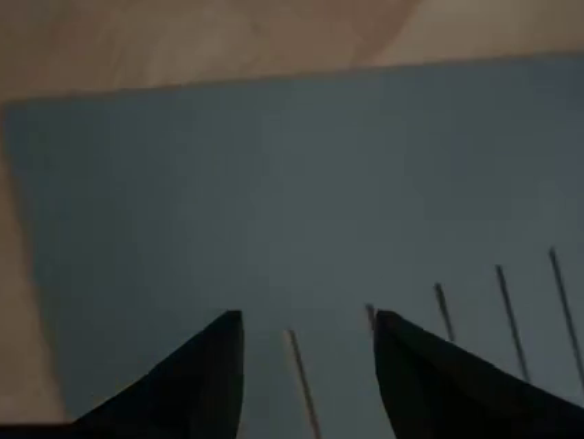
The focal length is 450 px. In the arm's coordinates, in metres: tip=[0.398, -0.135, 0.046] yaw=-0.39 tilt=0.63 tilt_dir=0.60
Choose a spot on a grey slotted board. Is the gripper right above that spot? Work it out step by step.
Grey slotted board: at (283, 198)
Going straight down, the gripper lands at: (249, 328)
Error right in the picture: about 0.012 m
Error up in the picture: about 0.048 m
Picture right, in the arm's axes = (cos(yaw), sin(yaw)) = (cos(-0.39), sin(-0.39)) = (0.925, -0.380)
Picture up, in the arm's axes = (-sin(yaw), cos(yaw)) = (0.380, 0.925)
Move = error right * picture right + error up * picture up = 0.012 * (0.925, -0.380) + 0.048 * (0.380, 0.925) = (0.029, 0.040) m
New position = tip + move = (0.398, -0.135) + (0.029, 0.040) = (0.427, -0.095) m
Distance to move = sqrt(0.029^2 + 0.040^2) = 0.049 m
Lined up (within 0.02 m)? 0.049 >= 0.02, so no
